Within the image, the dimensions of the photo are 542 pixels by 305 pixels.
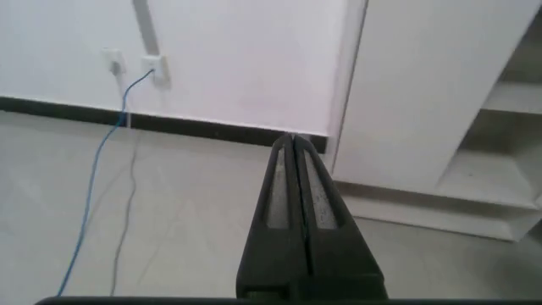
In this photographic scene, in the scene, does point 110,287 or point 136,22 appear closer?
point 110,287

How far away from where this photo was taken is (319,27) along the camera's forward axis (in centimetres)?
63.5

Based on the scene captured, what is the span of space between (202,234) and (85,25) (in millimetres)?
641

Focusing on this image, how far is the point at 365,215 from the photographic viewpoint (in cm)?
67.6

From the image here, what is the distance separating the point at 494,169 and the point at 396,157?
27.5 centimetres

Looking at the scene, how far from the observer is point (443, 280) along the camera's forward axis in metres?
0.576

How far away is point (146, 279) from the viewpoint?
1.931 ft

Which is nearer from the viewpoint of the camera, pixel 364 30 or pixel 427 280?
pixel 364 30

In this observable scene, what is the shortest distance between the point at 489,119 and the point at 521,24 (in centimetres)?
38.3

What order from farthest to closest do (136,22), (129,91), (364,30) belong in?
(129,91) > (136,22) > (364,30)

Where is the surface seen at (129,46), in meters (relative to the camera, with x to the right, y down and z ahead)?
(-0.372, -0.301, 0.756)

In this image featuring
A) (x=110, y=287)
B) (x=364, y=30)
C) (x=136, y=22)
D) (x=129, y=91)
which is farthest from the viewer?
(x=129, y=91)

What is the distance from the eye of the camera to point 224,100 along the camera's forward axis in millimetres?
802

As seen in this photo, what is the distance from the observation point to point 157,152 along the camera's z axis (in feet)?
2.787

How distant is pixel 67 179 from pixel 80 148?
0.402 feet

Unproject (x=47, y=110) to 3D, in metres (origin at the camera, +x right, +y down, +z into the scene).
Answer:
(-0.757, -0.158, 0.957)

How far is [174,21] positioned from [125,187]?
0.457 m

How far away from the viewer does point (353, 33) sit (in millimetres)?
415

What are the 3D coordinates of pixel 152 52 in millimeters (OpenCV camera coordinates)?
(-305, -280, 743)

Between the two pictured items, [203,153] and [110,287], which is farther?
[203,153]

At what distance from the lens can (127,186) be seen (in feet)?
2.503

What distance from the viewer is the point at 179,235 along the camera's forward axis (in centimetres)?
65.6

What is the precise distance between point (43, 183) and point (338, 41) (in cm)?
87.6
